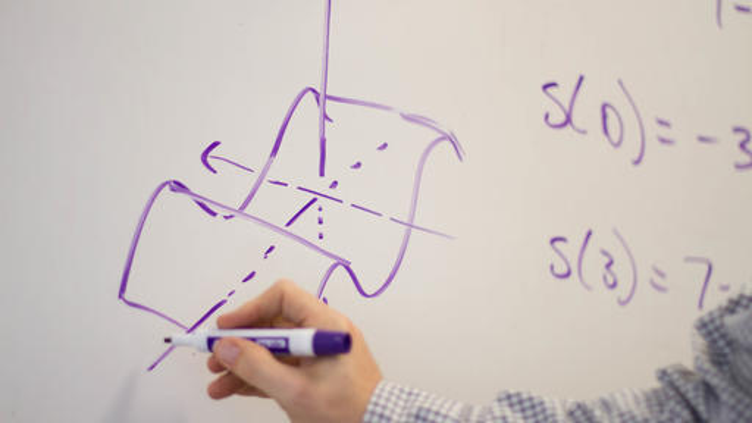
[request] From this photo, how wide is the purple marker?
[reply] 15 millimetres
[request] How much length does the purple marker have?
[reply] 120 millimetres
